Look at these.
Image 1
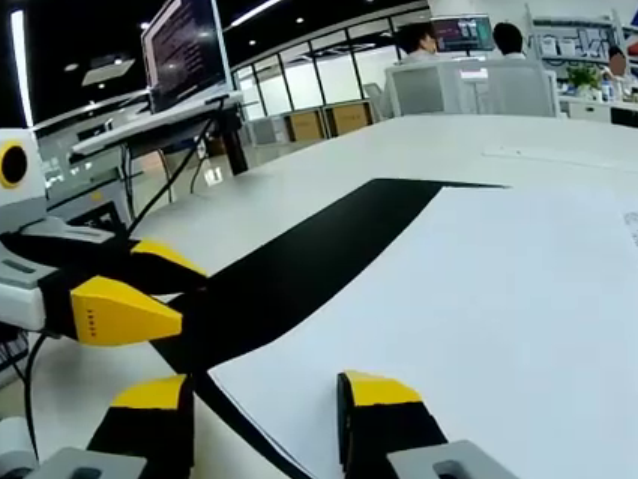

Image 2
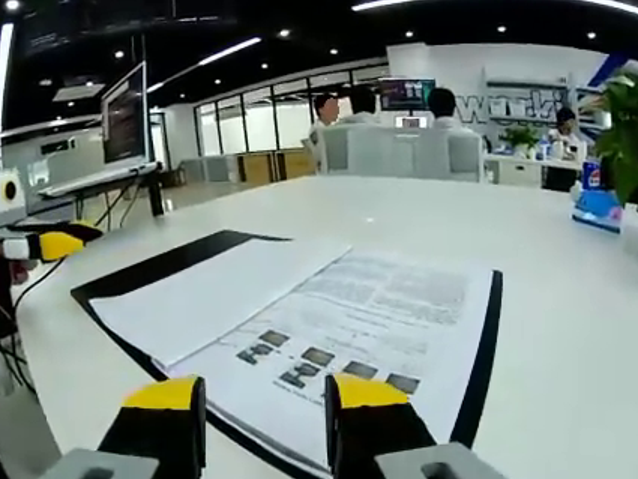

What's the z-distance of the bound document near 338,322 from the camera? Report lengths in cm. 25.7 cm.
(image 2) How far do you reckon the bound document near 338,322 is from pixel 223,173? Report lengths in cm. 572.0 cm.
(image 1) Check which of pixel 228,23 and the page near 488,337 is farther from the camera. Pixel 228,23.
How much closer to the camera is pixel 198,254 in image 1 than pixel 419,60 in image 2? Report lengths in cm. 414.5 cm.
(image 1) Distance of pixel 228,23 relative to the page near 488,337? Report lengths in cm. 545.3 cm.
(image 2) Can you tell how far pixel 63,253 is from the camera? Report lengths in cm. 24.3 cm.
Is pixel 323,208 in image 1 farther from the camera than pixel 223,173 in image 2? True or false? False.
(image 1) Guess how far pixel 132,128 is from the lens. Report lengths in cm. 32.9 cm.
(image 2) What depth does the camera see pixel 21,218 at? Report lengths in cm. 25.8 cm.
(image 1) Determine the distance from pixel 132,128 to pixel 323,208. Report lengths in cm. 25.8 cm.
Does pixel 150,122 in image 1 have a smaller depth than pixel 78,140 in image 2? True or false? True.
